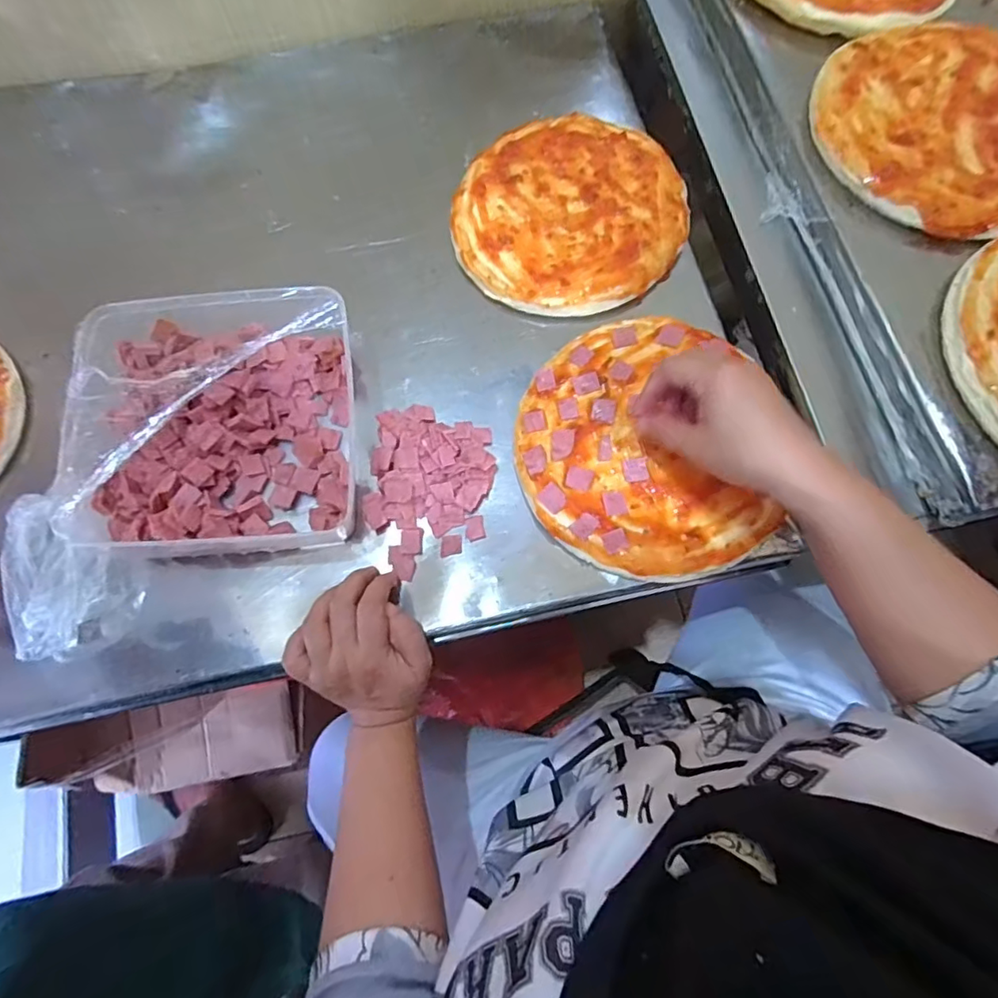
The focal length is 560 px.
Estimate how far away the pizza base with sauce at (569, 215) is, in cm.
48.5
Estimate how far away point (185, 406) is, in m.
0.387
